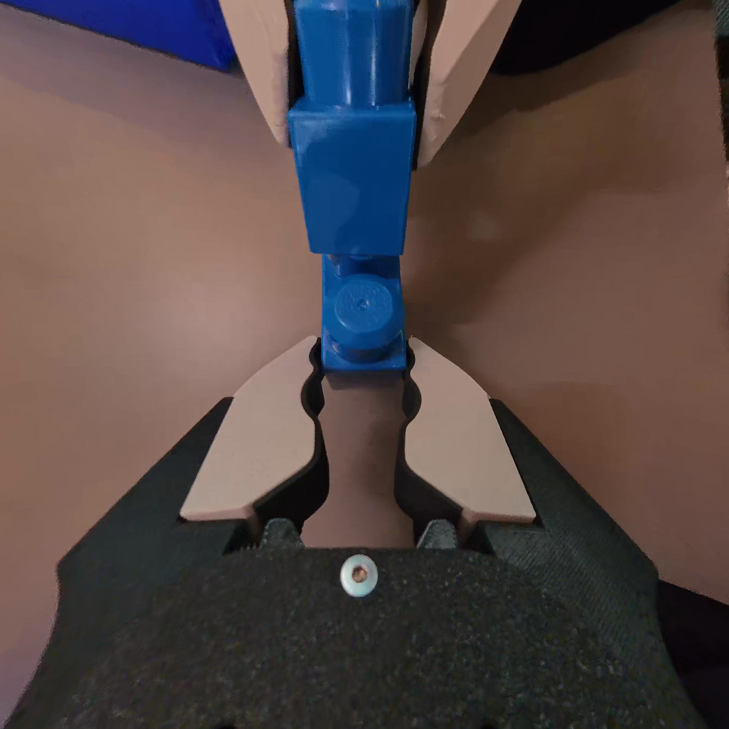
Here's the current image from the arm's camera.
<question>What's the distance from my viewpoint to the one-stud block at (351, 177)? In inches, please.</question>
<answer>It's about 3.3 inches away.</answer>
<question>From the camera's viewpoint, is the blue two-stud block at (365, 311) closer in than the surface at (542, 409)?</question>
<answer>yes</answer>
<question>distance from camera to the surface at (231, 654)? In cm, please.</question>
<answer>It's 4.1 centimetres away.</answer>
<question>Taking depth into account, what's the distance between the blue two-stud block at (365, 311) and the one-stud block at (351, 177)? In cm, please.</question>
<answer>Estimated: 3.7 centimetres.</answer>
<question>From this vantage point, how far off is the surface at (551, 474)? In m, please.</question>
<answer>Approximately 0.071 metres.</answer>
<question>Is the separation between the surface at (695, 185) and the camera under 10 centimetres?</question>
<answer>no</answer>
